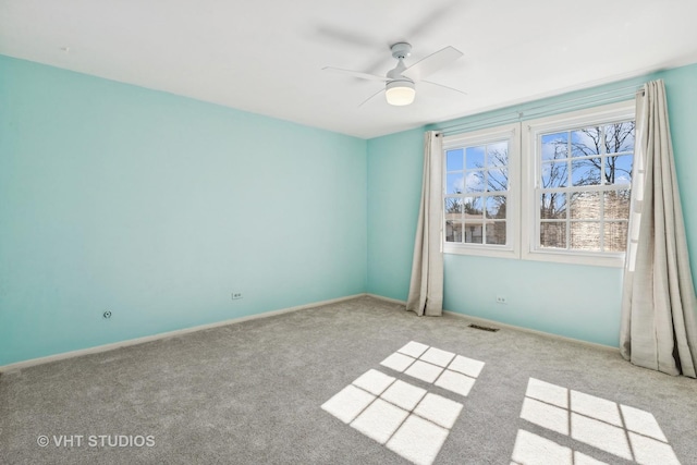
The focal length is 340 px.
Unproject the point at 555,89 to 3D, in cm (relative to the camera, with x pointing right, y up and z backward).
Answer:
(206, 142, -336)

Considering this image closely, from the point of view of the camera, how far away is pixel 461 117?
4.26 meters

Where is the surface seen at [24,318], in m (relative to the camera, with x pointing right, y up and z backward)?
(-2.70, -0.72, -2.81)

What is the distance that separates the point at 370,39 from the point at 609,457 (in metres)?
2.91

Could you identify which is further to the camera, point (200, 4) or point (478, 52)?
point (478, 52)

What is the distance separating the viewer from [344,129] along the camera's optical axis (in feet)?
15.9

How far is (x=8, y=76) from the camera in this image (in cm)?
272

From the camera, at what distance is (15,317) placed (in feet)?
9.11

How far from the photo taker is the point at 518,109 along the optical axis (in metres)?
3.78

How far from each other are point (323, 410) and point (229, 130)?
3189 millimetres

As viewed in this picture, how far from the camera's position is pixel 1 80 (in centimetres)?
269

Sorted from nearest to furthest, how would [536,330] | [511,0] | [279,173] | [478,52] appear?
[511,0]
[478,52]
[536,330]
[279,173]

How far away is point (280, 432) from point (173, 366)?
138 centimetres

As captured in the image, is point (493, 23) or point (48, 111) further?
point (48, 111)

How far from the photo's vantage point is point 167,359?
2.96 meters

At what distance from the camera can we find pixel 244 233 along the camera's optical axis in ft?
13.6

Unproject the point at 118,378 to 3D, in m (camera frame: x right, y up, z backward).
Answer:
(-1.78, -1.13, -2.61)

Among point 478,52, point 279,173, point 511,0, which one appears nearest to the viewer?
point 511,0

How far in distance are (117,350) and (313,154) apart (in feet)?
10.5

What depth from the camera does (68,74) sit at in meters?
2.95

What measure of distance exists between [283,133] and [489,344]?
11.4 feet

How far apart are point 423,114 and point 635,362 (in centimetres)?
325
